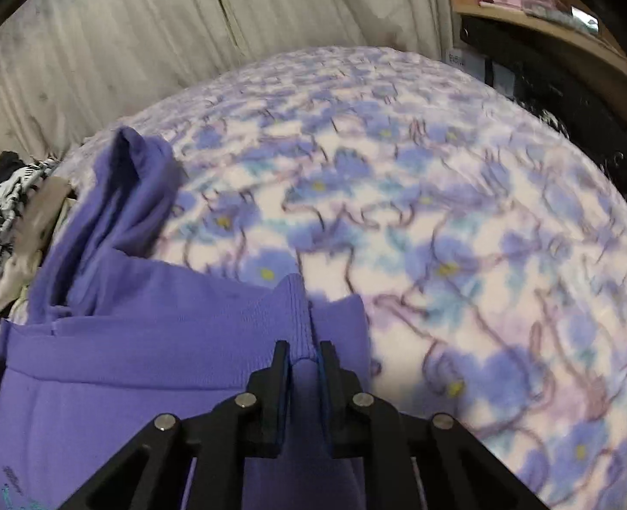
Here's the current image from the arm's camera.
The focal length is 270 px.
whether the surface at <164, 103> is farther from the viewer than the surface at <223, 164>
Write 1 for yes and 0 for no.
1
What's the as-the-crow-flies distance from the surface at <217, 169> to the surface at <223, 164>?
10 mm.
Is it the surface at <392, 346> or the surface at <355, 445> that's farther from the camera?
The surface at <392, 346>.
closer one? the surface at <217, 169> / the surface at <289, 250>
The surface at <289, 250>.
